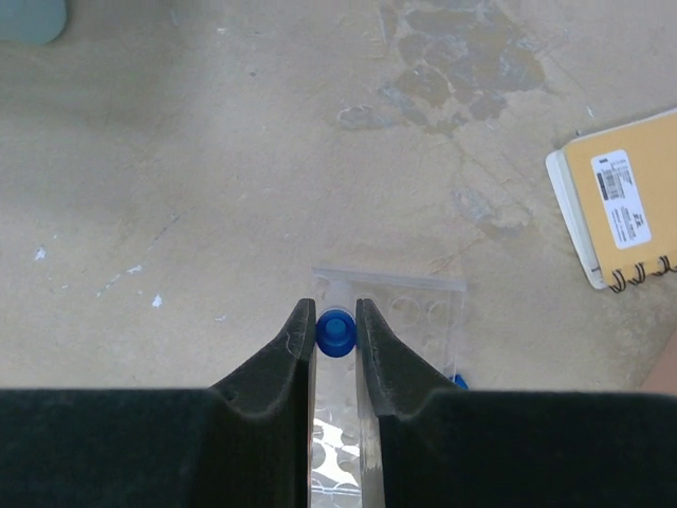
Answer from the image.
The camera is separated from the spot at pixel x=128, y=282 by 258 mm.
The depth at the spot at pixel x=665, y=304 is 253 mm.
Comparing the spot at pixel x=83, y=38 with the spot at pixel x=237, y=396, the nearer to the camera is the spot at pixel x=237, y=396.
From the lens, the spot at pixel x=601, y=411 is about 33 mm away.
The spot at pixel x=237, y=396 and the spot at pixel x=665, y=304 are 269 mm apart.
The spot at pixel x=650, y=292 lies at roughly 253 mm from the camera.
